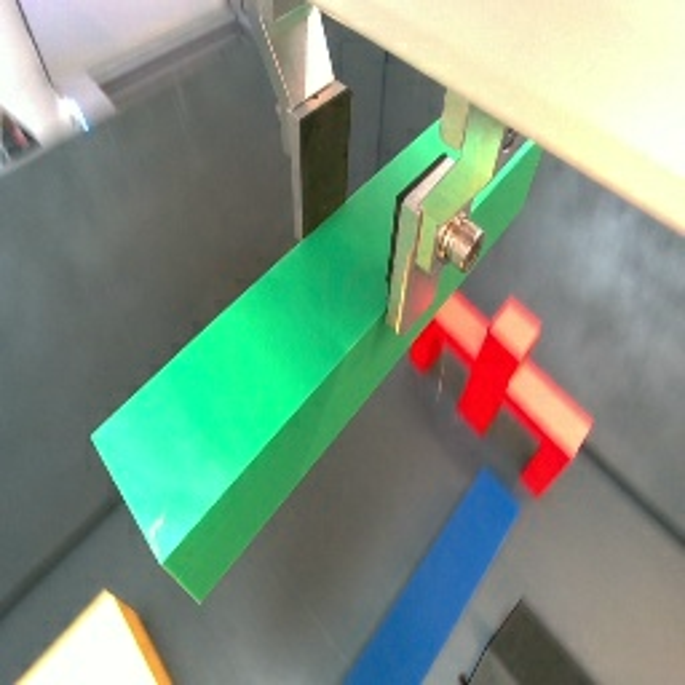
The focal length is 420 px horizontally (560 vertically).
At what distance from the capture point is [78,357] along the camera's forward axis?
0.33m

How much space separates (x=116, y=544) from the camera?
0.34 m

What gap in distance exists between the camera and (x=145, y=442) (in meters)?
0.13

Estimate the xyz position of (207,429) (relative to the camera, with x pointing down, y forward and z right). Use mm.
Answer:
(20, 132, -40)

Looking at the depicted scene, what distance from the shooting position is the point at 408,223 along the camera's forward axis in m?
0.12

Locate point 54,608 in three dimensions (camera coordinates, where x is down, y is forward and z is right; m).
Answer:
(0.152, 0.319, -0.215)

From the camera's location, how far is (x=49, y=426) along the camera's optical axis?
1.054 feet

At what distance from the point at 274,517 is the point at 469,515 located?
160 millimetres

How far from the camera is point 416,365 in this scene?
0.43 metres

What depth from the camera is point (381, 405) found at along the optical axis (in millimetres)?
410

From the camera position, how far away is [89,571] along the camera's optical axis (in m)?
0.33

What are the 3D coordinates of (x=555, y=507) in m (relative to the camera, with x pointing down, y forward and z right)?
(0.107, 0.368, 0.196)

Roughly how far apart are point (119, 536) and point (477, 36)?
377mm

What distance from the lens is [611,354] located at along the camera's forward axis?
0.38 meters

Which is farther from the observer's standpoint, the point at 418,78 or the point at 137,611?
the point at 418,78

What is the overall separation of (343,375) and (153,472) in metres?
0.07

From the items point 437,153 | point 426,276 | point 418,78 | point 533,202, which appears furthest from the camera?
point 418,78

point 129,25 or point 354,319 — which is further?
point 129,25

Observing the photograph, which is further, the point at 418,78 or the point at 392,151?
the point at 392,151

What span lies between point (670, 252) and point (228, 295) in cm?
37.7

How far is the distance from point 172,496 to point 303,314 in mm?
63

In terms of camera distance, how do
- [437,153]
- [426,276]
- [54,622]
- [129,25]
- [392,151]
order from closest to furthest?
[426,276] < [437,153] < [54,622] < [392,151] < [129,25]

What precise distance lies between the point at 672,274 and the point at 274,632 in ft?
1.25
